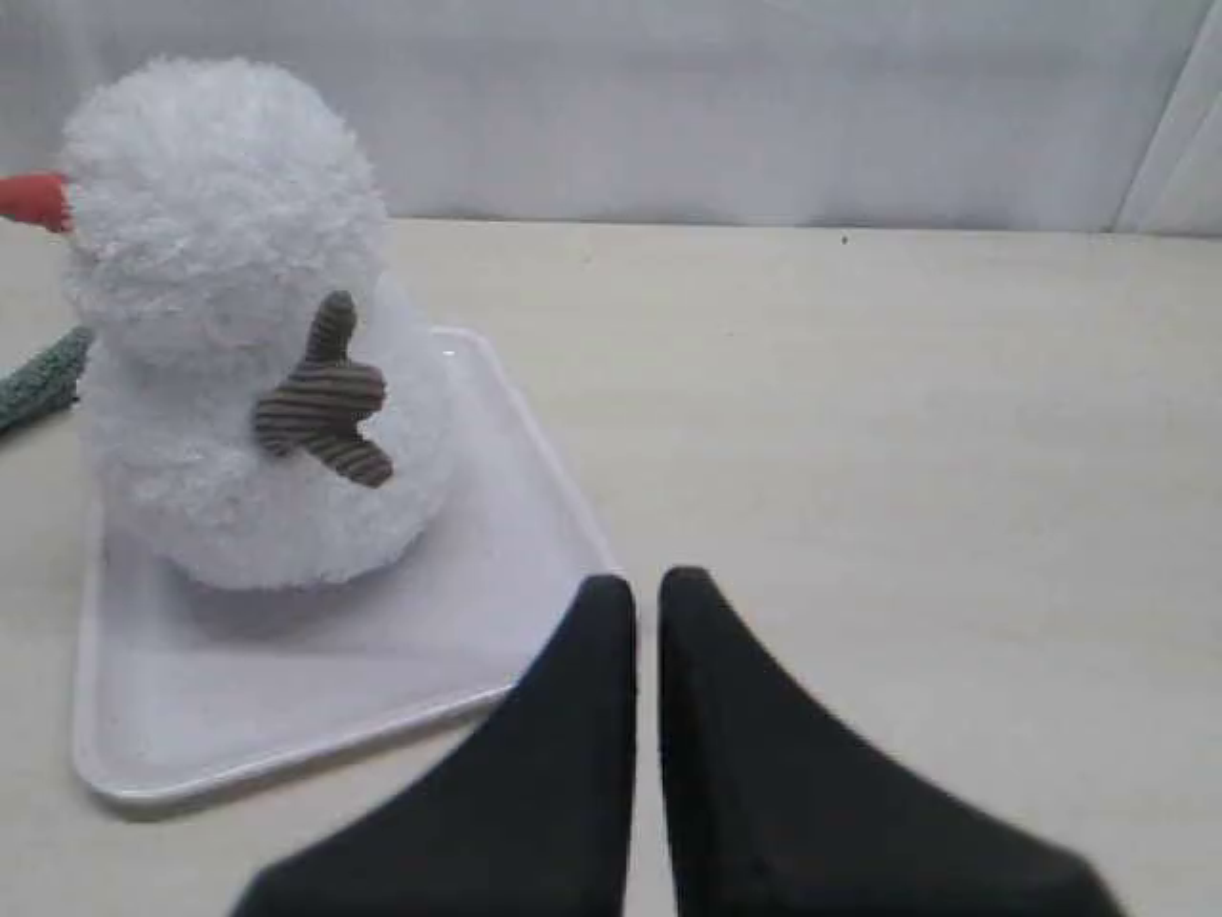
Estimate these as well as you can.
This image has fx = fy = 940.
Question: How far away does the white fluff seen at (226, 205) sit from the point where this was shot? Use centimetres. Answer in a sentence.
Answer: The range from the camera to the white fluff seen at (226, 205) is 29.7 cm.

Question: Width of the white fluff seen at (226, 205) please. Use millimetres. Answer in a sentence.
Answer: Side to side, the width of the white fluff seen at (226, 205) is about 109 mm.

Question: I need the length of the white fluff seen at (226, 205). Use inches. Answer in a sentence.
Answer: The object referred to as the white fluff seen at (226, 205) is roughly 7.2 in long.

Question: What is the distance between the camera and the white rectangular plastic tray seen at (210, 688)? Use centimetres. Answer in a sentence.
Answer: In this image, the depth of the white rectangular plastic tray seen at (210, 688) is roughly 33.6 cm.

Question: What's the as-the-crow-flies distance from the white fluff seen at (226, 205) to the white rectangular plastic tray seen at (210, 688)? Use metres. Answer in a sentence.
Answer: The white fluff seen at (226, 205) and the white rectangular plastic tray seen at (210, 688) are 0.168 m apart.

